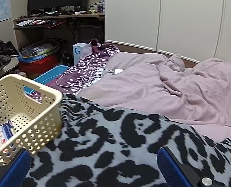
distance to pixel (101,20) minus distance to pixel (124,68)	34.7 centimetres.
range to the leopard blanket located at (107,178)	17.8 centimetres.
sensor-to-pixel (162,102) distance	54.2 centimetres.
estimated depth of pixel (31,31)	203.6 centimetres.
